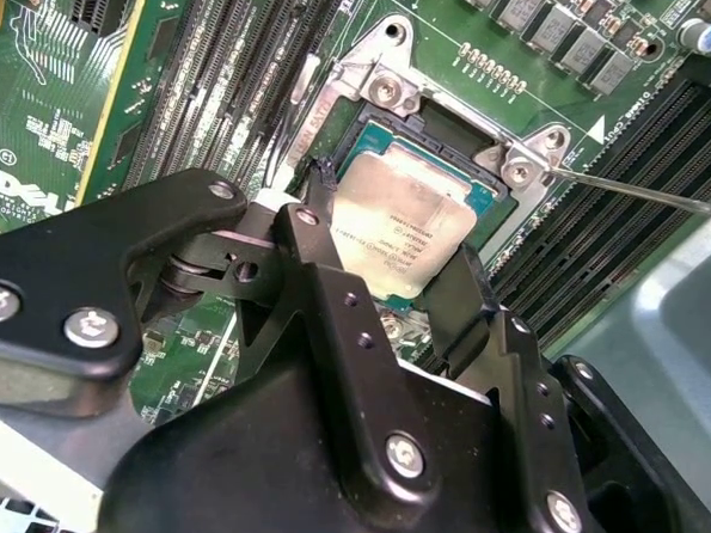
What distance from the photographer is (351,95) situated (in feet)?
0.429

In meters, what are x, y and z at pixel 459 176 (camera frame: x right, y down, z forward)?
(0.031, -0.027, 0.140)

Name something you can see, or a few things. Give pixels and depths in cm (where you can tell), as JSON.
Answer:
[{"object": "black-framed square socket", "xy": [459, 128], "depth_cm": 13.7}, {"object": "thin wire lever", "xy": [642, 191]}]

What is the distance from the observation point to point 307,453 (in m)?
0.066

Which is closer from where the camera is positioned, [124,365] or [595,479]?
[124,365]

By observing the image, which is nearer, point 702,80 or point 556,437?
point 556,437

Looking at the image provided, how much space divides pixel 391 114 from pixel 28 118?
10.5 centimetres

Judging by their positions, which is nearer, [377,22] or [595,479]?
[595,479]

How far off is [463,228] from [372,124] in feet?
0.136

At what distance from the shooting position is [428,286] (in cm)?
16.1

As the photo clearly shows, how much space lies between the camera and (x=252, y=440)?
0.207ft

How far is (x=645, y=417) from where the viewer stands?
0.486 ft

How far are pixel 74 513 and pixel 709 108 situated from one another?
169 millimetres

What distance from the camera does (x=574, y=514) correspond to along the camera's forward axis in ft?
0.233

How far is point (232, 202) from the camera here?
0.105m

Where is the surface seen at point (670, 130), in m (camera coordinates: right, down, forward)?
(0.093, -0.040, 0.137)

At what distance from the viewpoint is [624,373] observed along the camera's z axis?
16.1 centimetres

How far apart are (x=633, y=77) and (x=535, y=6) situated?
0.126ft
